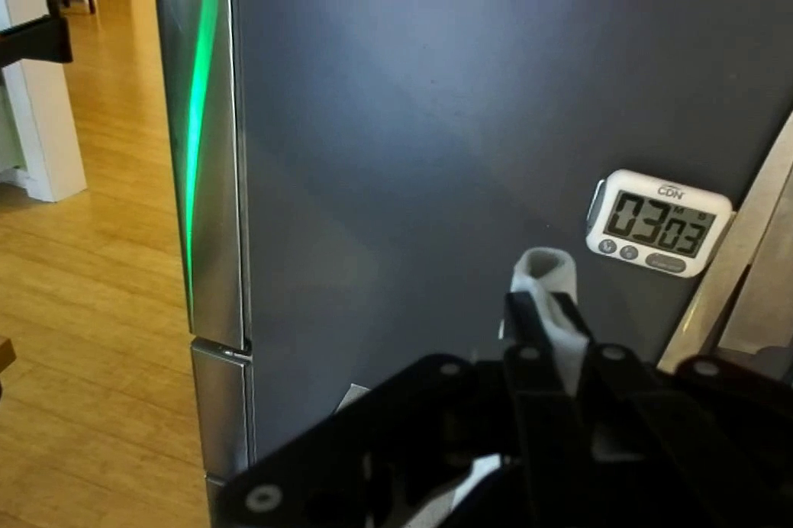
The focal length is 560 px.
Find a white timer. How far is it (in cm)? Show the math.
Position in the image: (663, 222)
Opposite edges: (590, 205), (718, 240)
Size in the image = √((718 − 590)² + (240 − 205)²) = 133 px
Actual size ≈ 8.5 cm
Distance from the camera = focal length × actual size ÷ size in the image = 560 × 8.5 ÷ 133 = 35.8 cm
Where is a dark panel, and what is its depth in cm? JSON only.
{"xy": [399, 191], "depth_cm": 44.4}
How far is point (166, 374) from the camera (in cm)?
169.0
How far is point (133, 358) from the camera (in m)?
1.713
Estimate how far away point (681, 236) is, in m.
0.372
